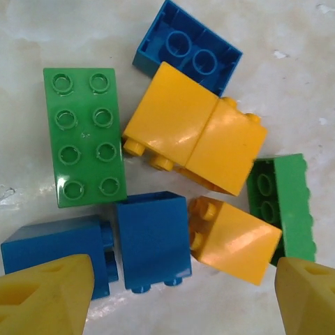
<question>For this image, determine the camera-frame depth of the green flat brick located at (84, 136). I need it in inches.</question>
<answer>about 5.0 in</answer>
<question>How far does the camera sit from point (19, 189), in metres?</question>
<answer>about 0.139 m</answer>
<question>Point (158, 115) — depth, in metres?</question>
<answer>about 0.125 m</answer>
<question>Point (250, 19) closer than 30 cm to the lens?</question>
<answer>yes</answer>
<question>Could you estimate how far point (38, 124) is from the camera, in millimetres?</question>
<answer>about 142 mm</answer>
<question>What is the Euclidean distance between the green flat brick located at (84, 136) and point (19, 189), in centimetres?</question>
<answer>about 4.5 cm</answer>
